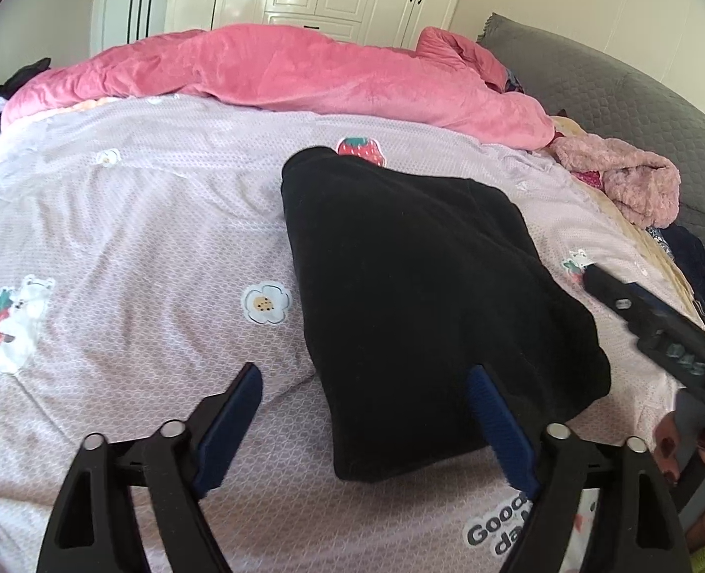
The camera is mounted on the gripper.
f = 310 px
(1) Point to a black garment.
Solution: (415, 290)
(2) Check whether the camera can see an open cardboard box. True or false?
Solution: false
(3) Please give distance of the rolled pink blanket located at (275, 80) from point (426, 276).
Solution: roughly 422 mm
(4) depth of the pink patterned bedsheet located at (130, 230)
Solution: roughly 202 mm
